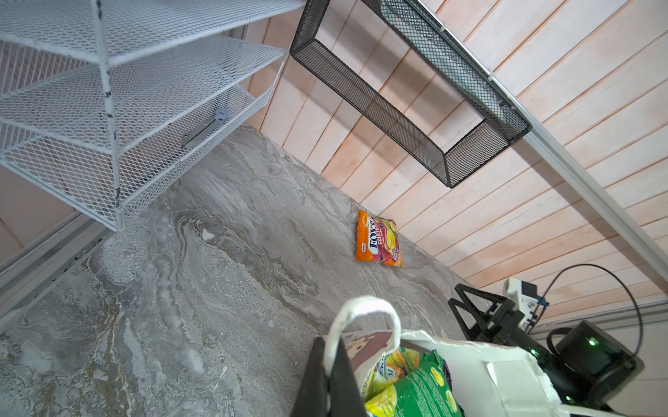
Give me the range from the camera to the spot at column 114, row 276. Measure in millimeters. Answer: Its depth is about 317 millimeters.
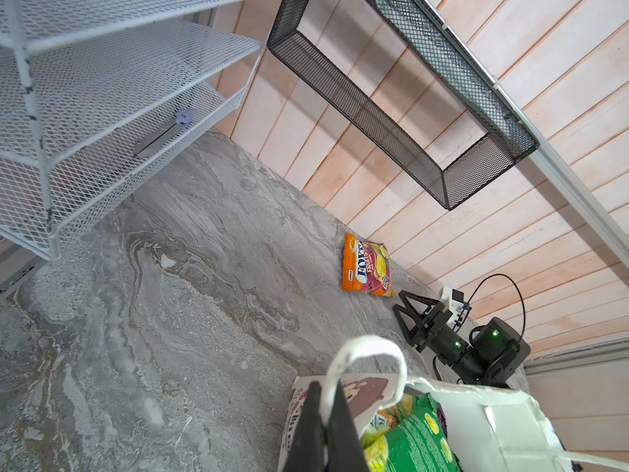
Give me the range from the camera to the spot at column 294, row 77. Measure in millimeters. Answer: Its depth is about 482 millimeters.
